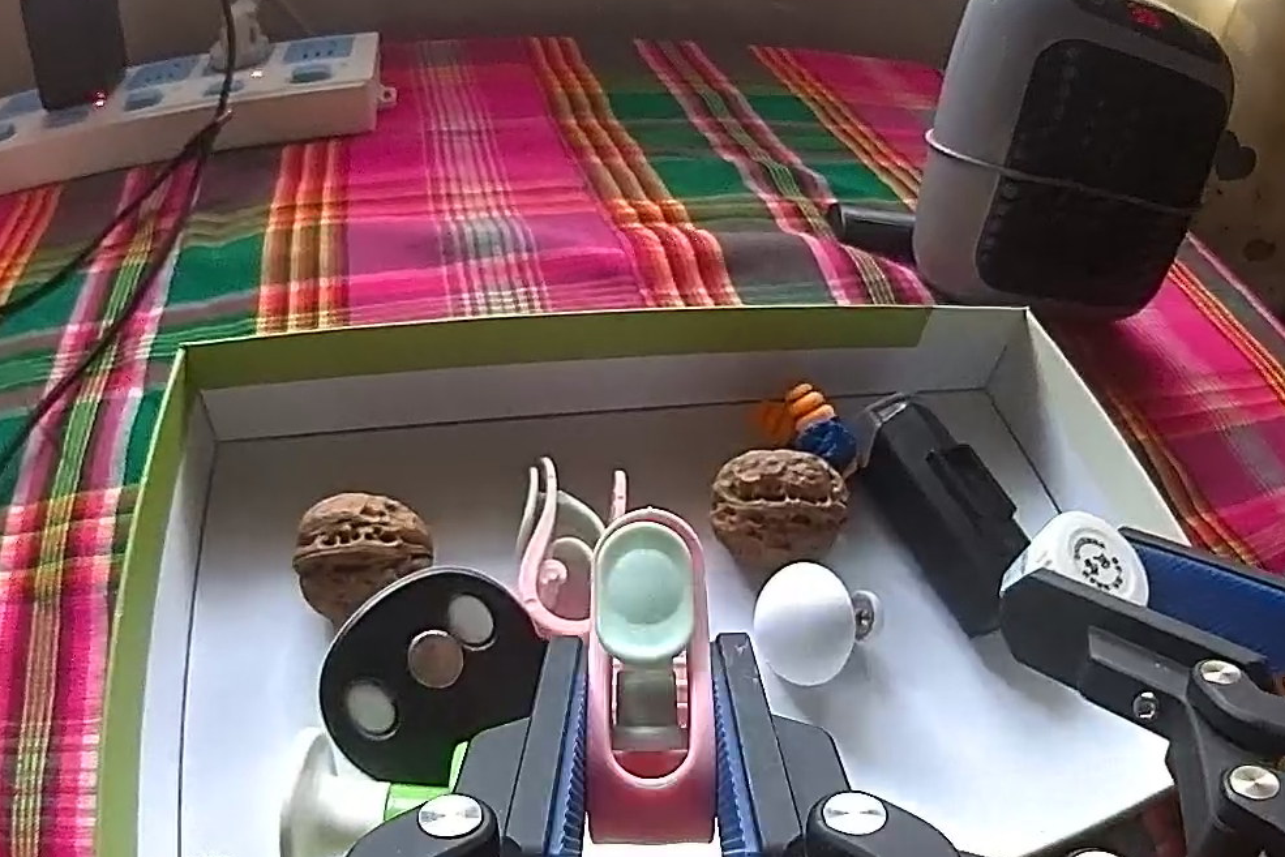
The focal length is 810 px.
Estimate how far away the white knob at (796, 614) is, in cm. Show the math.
Physical size ≈ 2.4 cm
Edges: (761, 586), (850, 656)
Apparent size = √((850 − 761)² + (656 − 586)²) = 113 px
Depth = focal length × physical size ÷ apparent size = 810 × 2.4 ÷ 113 = 17.2 cm
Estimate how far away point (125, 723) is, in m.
0.117
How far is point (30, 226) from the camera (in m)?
0.262
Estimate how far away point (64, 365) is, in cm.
20.9
